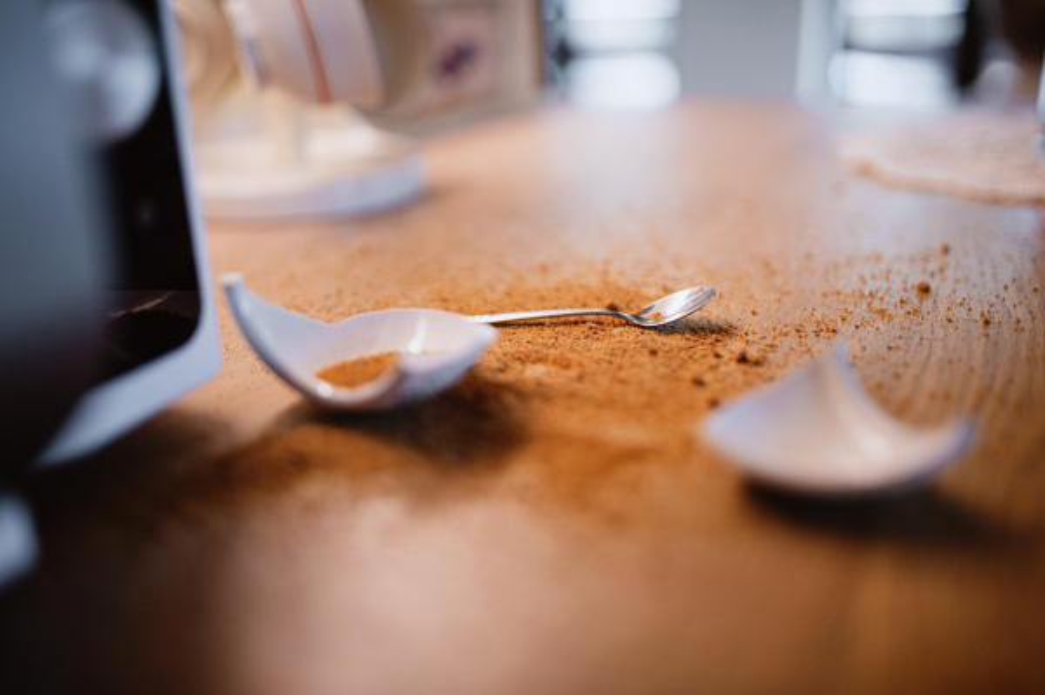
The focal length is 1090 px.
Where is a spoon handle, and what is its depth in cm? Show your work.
Pixel: (540, 314)
Edges: (467, 317), (624, 314)
Apparent span = sqrt((624 - 467)^2 + (317 - 314)^2) = 157 px
Actual span ≈ 6.1 cm
Distance from the camera = focal length * actual span / apparent span = 1090 * 6.1 / 157 = 42.4 cm
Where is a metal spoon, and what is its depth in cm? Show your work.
Pixel: (640, 317)
Edges: (469, 319), (713, 298)
Apparent span = sqrt((713 - 469)^2 + (319 - 298)^2) = 245 px
Actual span ≈ 9.7 cm
Distance from the camera = focal length * actual span / apparent span = 1090 * 9.7 / 245 = 43.2 cm
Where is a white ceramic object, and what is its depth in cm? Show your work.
Pixel: (831, 438)
Edges: (706, 420), (964, 452)
Apparent span = sqrt((964 - 706)^2 + (452 - 420)^2) = 260 px
Actual span ≈ 7.1 cm
Distance from the camera = focal length * actual span / apparent span = 1090 * 7.1 / 260 = 29.8 cm
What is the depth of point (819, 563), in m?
0.280
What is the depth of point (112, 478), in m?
0.322
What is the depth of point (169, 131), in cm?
33.7
